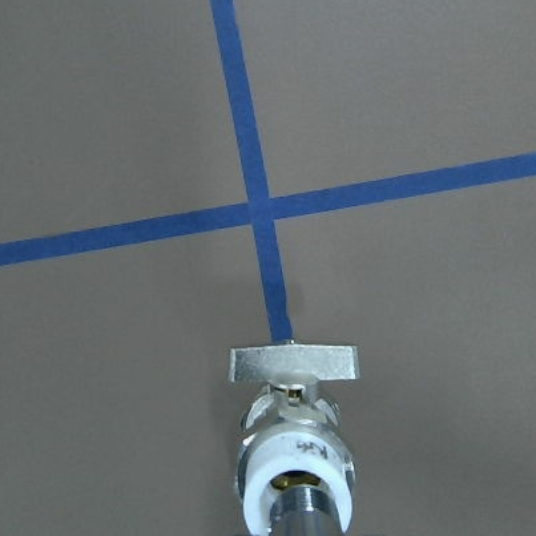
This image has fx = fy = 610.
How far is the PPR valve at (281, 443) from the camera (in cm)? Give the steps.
True size ≈ 3.4 cm
Edges: (240, 446), (343, 441)
Size in the image = √((343 - 240)² + (446 - 441)²) = 103 px
Distance from the camera = focal length × true size / size in the image = 610 × 3.4 / 103 = 20.1 cm
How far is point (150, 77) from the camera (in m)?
0.270
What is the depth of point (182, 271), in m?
0.275
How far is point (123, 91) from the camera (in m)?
0.270
